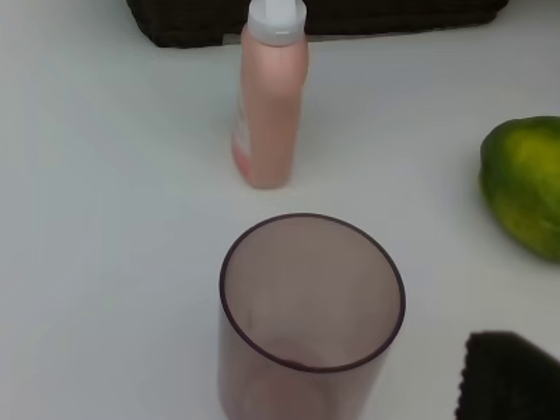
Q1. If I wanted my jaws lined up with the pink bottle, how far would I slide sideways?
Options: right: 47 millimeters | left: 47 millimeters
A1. right: 47 millimeters

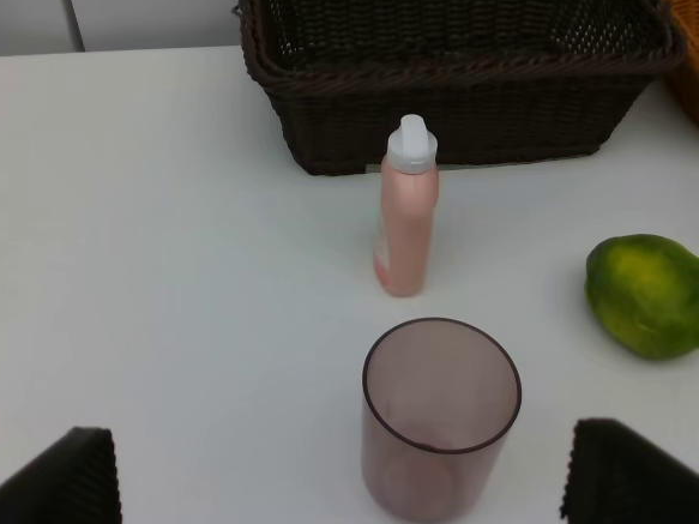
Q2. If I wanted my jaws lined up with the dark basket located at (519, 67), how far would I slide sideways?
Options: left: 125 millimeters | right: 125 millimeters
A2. right: 125 millimeters

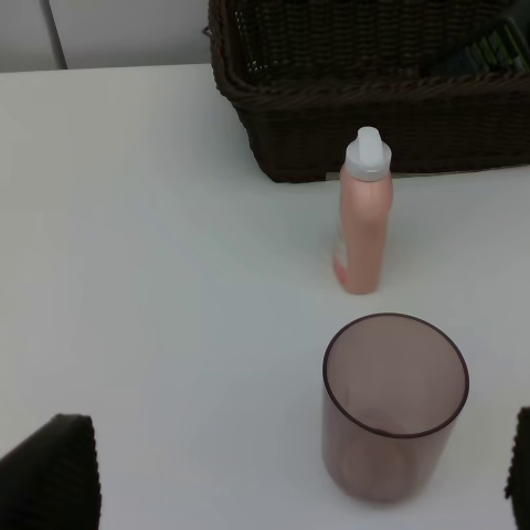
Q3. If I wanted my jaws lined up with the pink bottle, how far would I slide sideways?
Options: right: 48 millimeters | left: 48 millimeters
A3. right: 48 millimeters

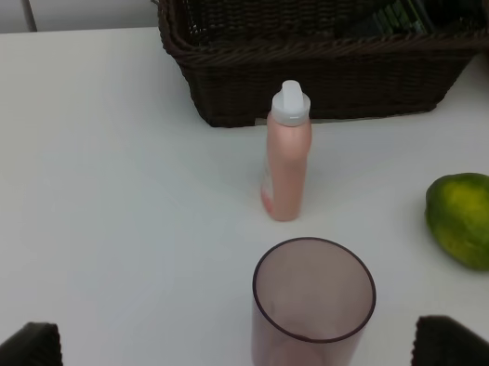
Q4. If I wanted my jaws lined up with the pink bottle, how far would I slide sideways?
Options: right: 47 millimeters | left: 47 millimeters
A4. right: 47 millimeters

